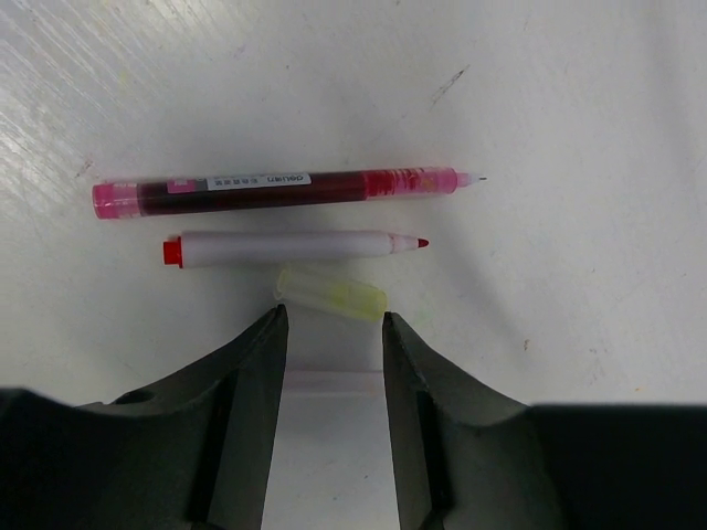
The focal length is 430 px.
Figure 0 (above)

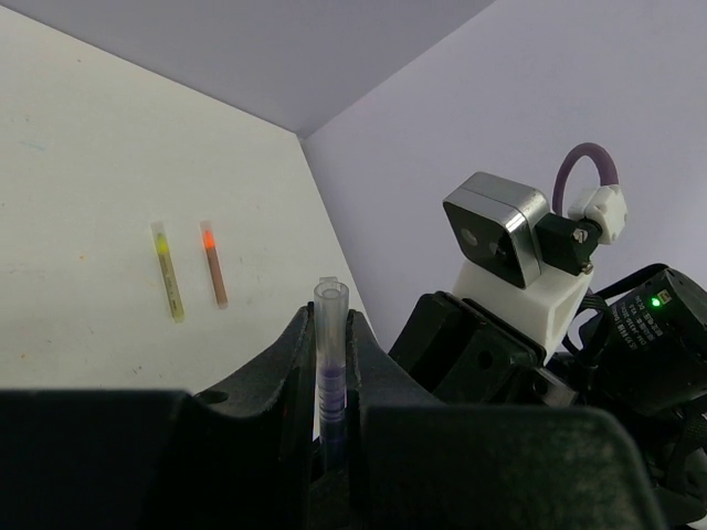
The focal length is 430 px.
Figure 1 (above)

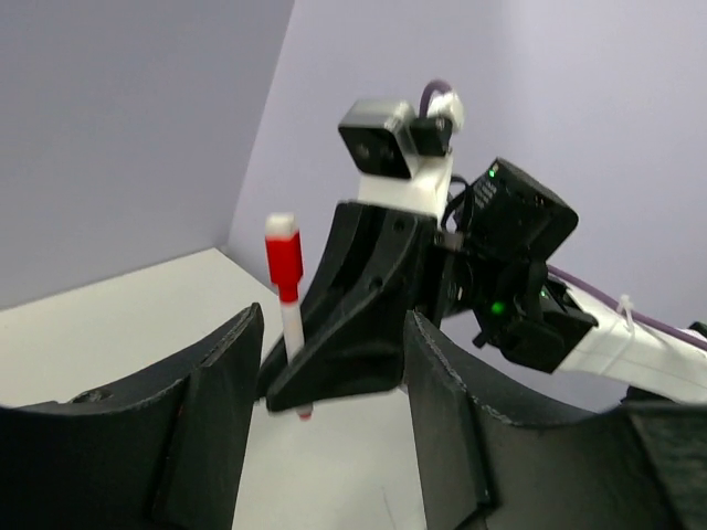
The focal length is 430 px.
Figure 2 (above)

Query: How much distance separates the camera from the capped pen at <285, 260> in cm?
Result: 18.4 cm
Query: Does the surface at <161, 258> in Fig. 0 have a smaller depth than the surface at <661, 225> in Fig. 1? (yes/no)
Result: Yes
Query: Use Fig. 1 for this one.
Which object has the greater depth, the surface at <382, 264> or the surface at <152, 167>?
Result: The surface at <382, 264>
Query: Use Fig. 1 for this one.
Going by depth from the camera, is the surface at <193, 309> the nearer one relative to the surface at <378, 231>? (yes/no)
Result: Yes
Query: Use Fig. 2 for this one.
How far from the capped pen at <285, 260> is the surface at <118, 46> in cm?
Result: 59.5 cm
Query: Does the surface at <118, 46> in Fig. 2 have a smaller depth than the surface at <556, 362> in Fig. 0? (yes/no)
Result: No
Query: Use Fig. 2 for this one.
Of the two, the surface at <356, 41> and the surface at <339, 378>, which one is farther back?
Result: The surface at <356, 41>
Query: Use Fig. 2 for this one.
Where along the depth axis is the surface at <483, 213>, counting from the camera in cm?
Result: 28.8 cm
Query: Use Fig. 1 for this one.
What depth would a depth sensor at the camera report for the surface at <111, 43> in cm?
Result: 55.0 cm
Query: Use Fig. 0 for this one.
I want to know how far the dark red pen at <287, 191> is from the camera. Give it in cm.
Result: 13.3 cm
